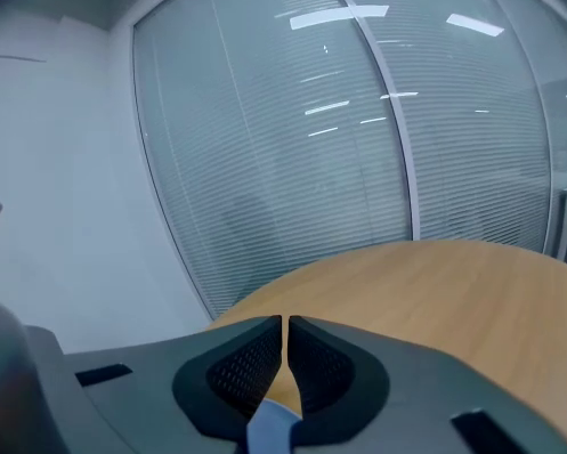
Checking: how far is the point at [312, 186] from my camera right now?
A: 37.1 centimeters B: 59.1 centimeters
B
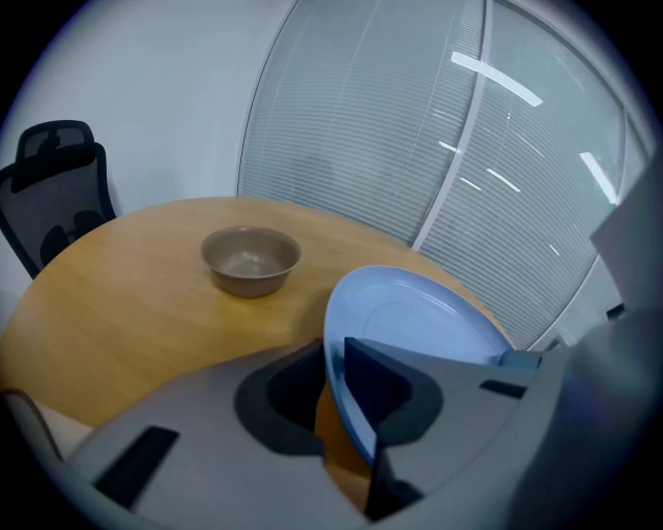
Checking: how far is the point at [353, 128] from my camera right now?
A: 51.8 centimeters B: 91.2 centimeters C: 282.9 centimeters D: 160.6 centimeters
A
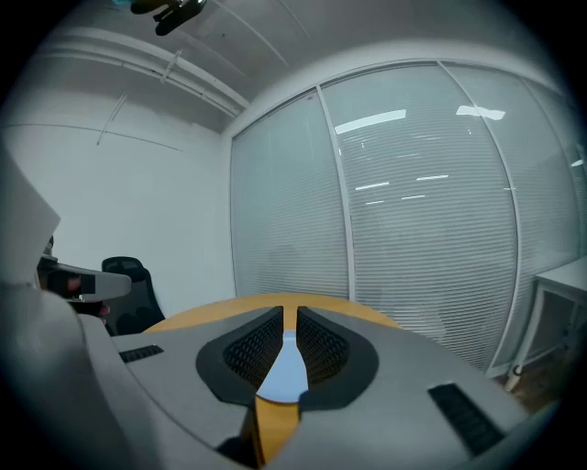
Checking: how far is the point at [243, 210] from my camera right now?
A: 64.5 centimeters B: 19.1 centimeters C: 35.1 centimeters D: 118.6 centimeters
D
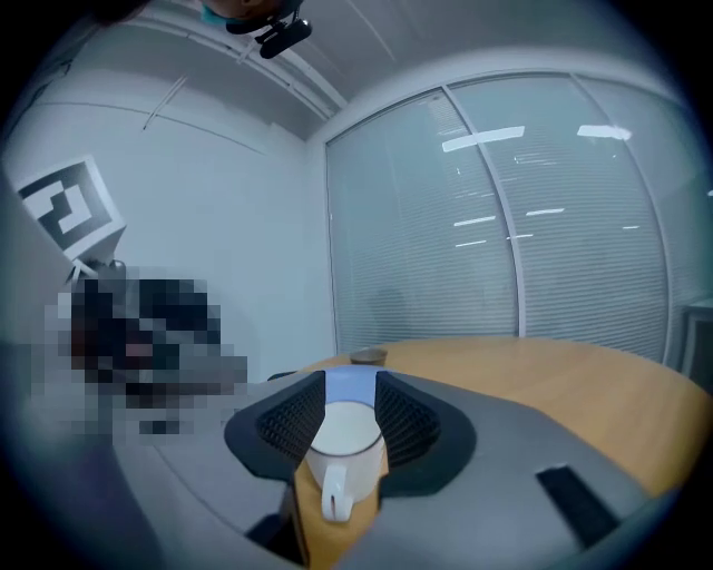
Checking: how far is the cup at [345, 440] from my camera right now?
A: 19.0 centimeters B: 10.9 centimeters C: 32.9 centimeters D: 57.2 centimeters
A
